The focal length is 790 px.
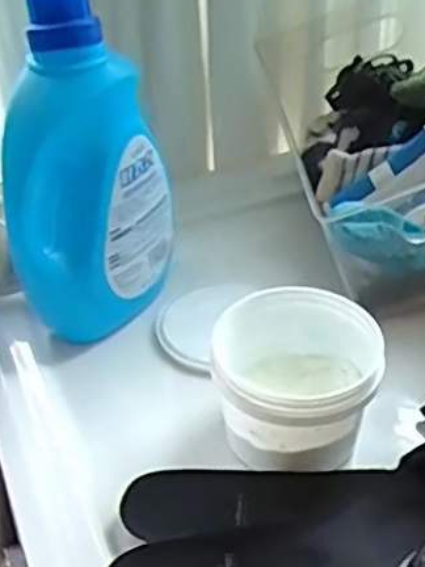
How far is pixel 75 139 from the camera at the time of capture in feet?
2.17

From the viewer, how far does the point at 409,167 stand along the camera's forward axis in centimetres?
73.9

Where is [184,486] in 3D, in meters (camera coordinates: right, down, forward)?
(-0.021, 0.151, 0.576)

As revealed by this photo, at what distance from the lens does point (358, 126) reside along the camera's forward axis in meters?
0.82

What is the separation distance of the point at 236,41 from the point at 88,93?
0.998 ft

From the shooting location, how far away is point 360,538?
52.3 centimetres

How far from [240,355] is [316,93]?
1.366 feet

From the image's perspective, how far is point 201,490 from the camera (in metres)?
0.57

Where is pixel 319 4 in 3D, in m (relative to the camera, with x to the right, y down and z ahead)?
(0.114, -0.293, 0.871)

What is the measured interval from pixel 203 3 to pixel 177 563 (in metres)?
0.57

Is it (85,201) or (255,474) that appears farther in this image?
(85,201)

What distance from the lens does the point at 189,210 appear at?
937mm

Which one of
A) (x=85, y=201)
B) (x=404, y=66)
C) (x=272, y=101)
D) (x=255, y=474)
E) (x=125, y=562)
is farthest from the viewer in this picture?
(x=272, y=101)

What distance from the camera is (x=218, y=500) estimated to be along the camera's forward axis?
57.2 centimetres

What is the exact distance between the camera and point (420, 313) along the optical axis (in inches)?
29.65

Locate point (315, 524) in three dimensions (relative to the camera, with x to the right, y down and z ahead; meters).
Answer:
(0.071, 0.165, 0.524)

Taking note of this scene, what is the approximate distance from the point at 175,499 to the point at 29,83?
0.35 metres

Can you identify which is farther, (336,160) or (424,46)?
(424,46)

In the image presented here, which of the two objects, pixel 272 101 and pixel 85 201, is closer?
pixel 85 201

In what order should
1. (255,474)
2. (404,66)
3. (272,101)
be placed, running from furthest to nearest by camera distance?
(272,101) → (404,66) → (255,474)

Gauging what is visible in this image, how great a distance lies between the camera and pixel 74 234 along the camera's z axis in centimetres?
70.9

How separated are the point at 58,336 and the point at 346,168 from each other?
0.33m

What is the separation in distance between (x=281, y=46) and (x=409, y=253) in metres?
0.32
